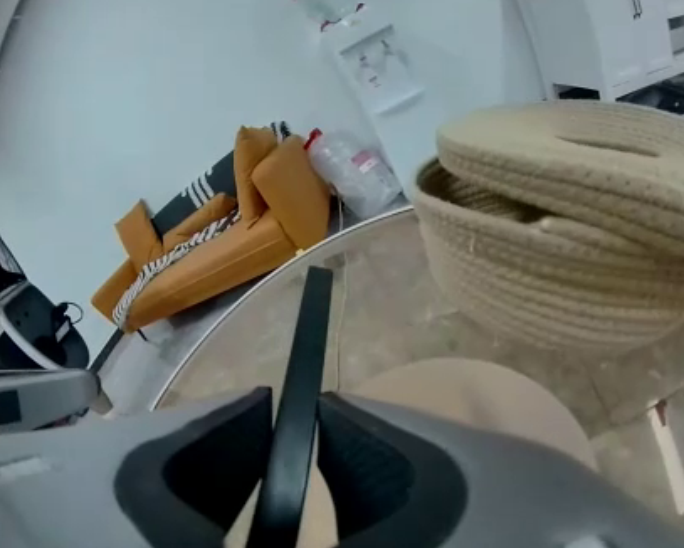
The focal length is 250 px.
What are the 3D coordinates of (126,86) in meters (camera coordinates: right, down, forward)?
(-1.278, -1.177, 0.985)

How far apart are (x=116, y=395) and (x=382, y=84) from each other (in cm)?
246.1

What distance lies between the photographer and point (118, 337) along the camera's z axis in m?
1.937

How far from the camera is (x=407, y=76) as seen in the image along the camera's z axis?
0.916 m

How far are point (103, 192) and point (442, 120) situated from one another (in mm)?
2353

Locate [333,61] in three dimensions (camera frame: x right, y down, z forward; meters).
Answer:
(0.001, -1.077, 1.067)

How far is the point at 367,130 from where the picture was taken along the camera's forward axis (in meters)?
1.298

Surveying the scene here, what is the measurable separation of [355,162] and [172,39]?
49.70 inches

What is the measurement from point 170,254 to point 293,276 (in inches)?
55.03

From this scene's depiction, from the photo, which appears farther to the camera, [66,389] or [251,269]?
[251,269]

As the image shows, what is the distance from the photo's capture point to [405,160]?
113.4 centimetres

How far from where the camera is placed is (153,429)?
0.061 m

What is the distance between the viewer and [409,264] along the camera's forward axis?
0.339 meters

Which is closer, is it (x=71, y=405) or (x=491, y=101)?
(x=71, y=405)

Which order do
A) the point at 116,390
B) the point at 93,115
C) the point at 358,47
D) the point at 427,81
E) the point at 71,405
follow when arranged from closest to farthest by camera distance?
the point at 71,405 < the point at 358,47 < the point at 427,81 < the point at 93,115 < the point at 116,390

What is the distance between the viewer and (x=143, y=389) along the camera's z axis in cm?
119.7

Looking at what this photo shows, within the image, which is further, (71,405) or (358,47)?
(358,47)

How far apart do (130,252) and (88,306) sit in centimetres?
96.8

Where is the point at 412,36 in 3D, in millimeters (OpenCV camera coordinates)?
(412, -1174, 993)

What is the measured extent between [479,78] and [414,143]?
63.2cm

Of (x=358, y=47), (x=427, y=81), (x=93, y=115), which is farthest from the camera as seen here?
(x=93, y=115)

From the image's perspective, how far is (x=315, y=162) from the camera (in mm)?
1215

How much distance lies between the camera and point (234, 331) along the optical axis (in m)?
0.352
